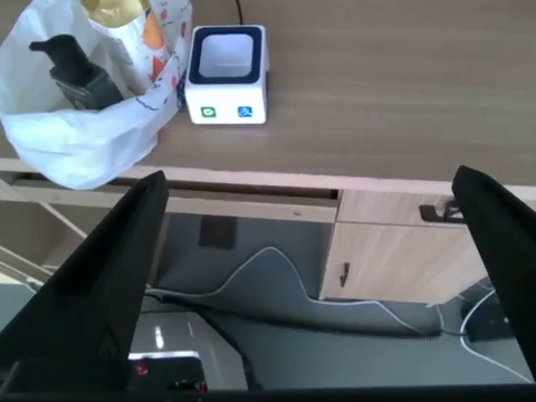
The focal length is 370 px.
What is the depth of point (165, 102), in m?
0.430
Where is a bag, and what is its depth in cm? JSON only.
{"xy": [82, 145], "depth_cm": 37.3}
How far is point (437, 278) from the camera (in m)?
0.775
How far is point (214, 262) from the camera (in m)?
1.102
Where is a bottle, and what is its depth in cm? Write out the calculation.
Pixel: (84, 82)
Endpoints: (58, 85), (89, 61)
Size in pixels = sqrt((89 - 58)^2 + (85 - 61)^2) = 39 px
Physical size: about 4.0 cm
Distance = focal length * physical size / size in pixels = 370 * 4.0 / 39 = 37.9 cm
